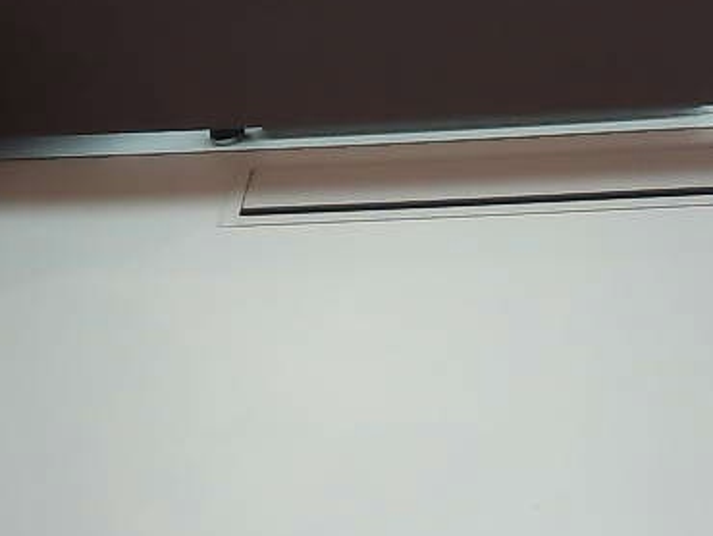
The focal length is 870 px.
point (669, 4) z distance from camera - 60.8 centimetres
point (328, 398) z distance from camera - 36.6 centimetres
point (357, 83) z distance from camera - 64.7 centimetres
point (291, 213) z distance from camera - 55.4 centimetres
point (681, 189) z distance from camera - 55.5 centimetres
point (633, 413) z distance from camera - 34.8 centimetres
